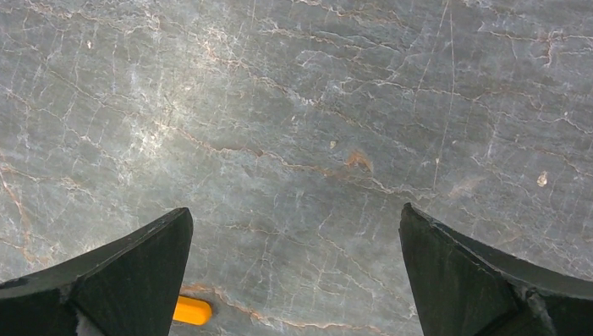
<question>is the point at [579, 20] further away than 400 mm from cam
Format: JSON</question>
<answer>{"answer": false}</answer>
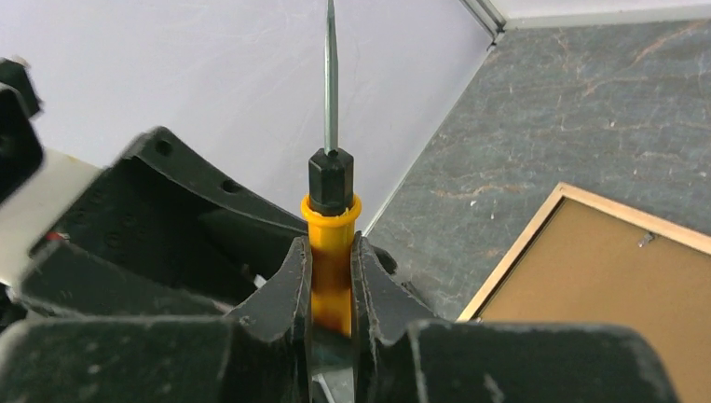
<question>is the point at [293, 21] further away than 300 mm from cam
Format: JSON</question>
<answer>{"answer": true}</answer>
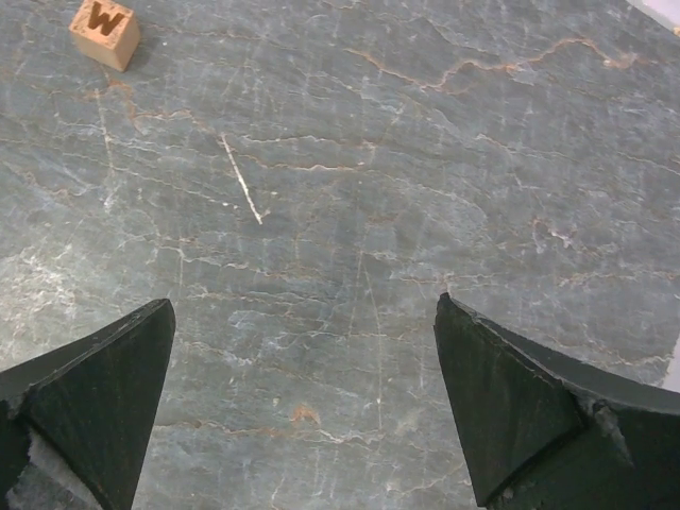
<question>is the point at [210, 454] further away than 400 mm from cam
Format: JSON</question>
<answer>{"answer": false}</answer>
